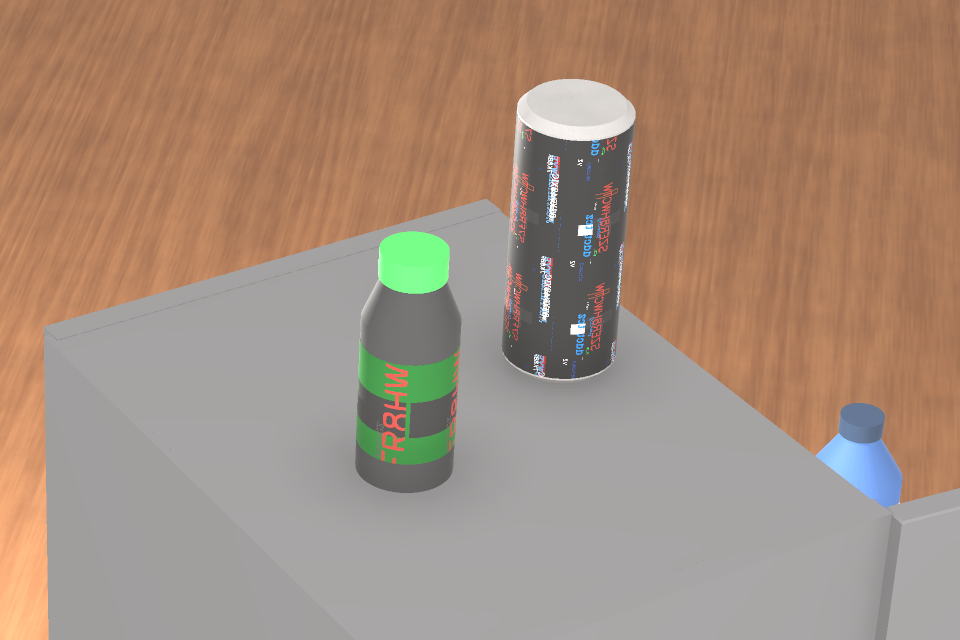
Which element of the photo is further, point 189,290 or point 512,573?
point 189,290

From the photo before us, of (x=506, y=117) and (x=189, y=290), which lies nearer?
(x=189, y=290)

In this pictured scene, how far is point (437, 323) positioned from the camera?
1506mm

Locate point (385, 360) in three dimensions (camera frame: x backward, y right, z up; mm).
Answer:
(-1511, -40, -17)

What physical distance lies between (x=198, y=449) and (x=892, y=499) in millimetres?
904

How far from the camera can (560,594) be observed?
148.6 centimetres

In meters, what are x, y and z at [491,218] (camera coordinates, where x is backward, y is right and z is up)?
(-1.753, 0.006, 0.050)

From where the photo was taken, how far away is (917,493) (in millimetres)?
2564

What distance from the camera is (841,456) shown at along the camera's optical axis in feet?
7.757

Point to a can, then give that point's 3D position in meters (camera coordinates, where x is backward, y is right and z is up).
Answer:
(567,229), at (-1.579, 0.039, 0.040)

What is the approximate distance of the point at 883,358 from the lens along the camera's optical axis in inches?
107.06

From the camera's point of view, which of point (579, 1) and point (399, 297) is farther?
point (579, 1)

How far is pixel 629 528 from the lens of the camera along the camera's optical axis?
1530 mm

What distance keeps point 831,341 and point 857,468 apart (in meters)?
0.386

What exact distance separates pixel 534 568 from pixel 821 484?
147 mm

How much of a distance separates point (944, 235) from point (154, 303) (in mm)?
1332

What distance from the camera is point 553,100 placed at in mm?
1576

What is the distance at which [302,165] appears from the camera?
115.41 inches
